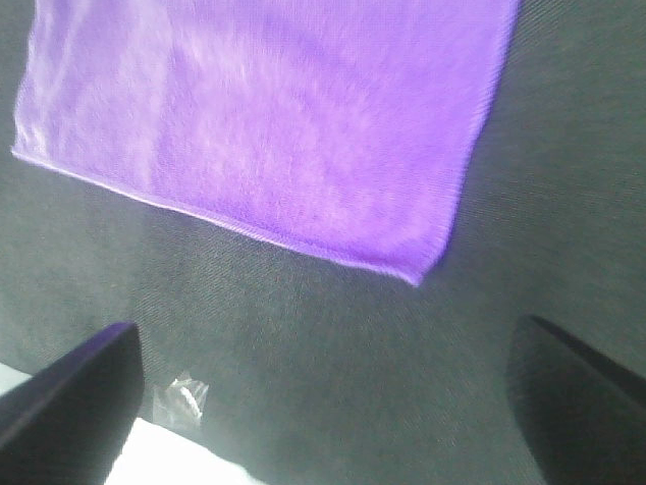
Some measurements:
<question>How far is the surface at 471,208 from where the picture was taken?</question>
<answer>9.5 inches</answer>
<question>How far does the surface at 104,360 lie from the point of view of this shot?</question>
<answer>4.0 inches</answer>
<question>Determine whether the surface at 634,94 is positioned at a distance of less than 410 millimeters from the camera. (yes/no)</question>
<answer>yes</answer>
